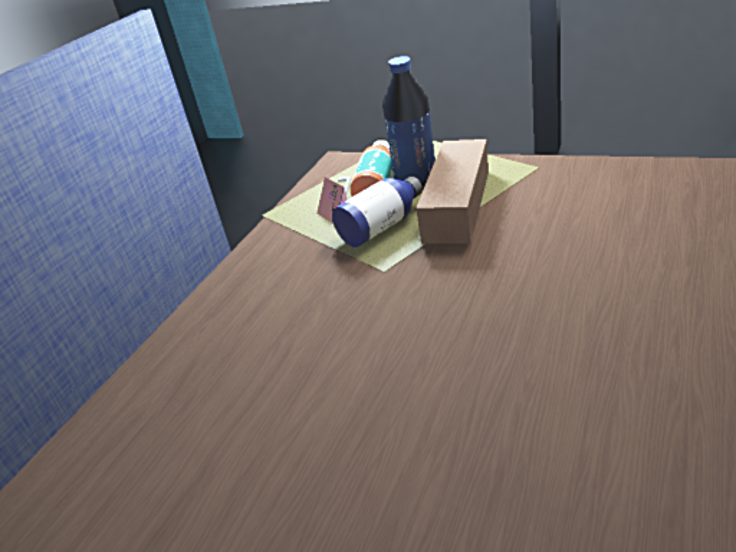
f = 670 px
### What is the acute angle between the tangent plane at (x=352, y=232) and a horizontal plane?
89°.

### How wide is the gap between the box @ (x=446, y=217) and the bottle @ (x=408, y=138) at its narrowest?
0.9 centimeters.

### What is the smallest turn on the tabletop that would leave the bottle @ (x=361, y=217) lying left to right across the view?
43°.

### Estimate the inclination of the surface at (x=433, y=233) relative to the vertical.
0°.

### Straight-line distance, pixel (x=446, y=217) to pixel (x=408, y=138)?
17.0 centimeters.

